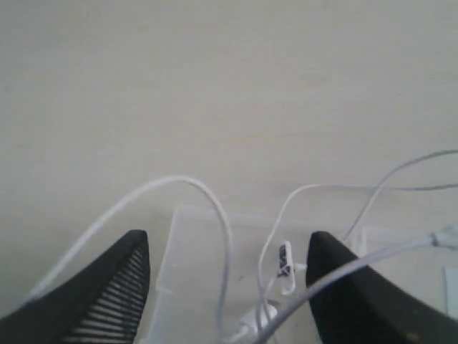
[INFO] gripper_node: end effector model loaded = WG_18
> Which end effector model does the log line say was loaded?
WG_18
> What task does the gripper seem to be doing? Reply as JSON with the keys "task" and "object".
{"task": "handling or reaching for a cord", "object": "thin cord with small end pieces"}
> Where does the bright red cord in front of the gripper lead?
The cord in front of the gripper is white, not bright red.
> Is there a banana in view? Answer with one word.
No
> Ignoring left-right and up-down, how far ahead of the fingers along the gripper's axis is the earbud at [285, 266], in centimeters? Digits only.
4.8
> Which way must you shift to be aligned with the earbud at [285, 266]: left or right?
right
